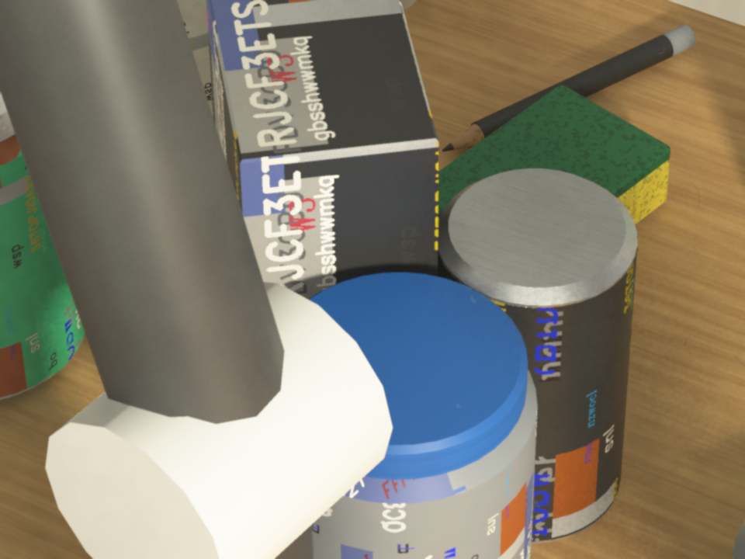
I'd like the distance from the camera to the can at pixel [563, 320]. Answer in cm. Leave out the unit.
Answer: 94.2
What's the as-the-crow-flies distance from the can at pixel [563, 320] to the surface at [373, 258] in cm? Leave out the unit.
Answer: 6.4
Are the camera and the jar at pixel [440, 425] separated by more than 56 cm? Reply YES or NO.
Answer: YES.
